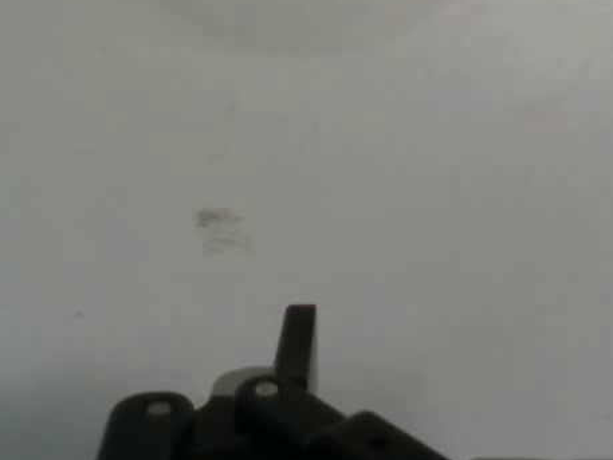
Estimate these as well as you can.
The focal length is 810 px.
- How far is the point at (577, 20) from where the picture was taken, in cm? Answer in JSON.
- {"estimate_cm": 33.1}
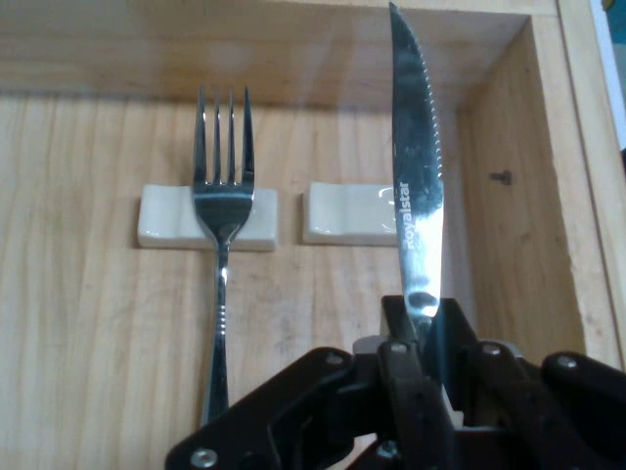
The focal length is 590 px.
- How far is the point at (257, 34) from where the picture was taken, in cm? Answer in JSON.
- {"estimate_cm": 31.3}
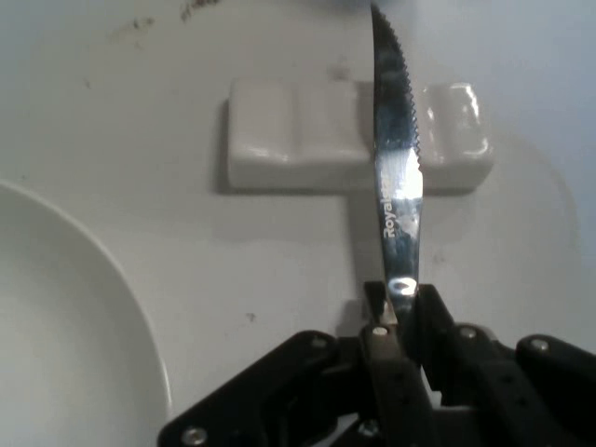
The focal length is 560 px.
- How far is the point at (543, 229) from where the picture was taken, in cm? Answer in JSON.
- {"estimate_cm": 23.3}
